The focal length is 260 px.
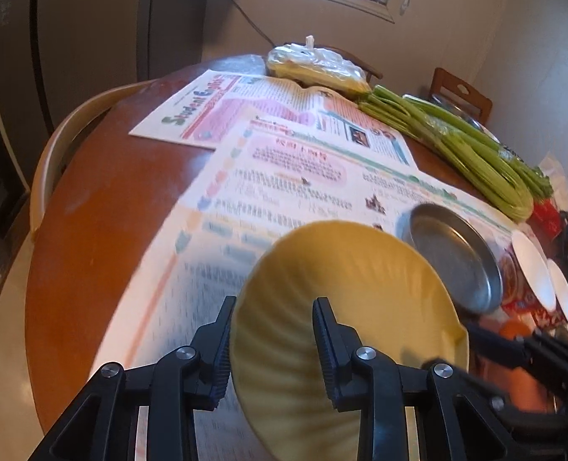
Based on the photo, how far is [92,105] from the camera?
332 millimetres

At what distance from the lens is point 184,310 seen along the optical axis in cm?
14.6

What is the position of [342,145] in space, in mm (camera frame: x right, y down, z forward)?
(74, -109, 312)

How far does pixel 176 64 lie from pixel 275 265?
41.61 inches

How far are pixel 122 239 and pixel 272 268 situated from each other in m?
0.121

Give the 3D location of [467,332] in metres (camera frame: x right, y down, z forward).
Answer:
(0.117, 0.064, 0.125)

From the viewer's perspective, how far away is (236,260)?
0.177 m

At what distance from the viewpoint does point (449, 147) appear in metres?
0.371

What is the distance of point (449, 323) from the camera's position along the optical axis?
0.138 m

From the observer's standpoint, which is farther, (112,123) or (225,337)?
(112,123)

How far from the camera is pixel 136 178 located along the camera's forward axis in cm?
20.5

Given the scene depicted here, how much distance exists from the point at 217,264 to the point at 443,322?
16.0 cm

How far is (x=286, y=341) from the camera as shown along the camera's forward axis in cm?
11.9

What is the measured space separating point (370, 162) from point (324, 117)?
105 millimetres

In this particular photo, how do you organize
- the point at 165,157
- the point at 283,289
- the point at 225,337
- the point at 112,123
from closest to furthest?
1. the point at 225,337
2. the point at 283,289
3. the point at 165,157
4. the point at 112,123

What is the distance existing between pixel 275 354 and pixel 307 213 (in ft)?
0.443

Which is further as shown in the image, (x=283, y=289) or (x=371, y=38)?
(x=371, y=38)

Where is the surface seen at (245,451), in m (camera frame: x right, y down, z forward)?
(-0.021, 0.121, 0.102)

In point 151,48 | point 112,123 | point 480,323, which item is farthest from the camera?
point 151,48

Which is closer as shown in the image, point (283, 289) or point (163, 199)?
point (283, 289)

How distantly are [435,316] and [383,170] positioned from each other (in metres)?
0.207

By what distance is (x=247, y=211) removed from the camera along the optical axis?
0.681ft

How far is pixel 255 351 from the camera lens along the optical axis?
0.348 ft
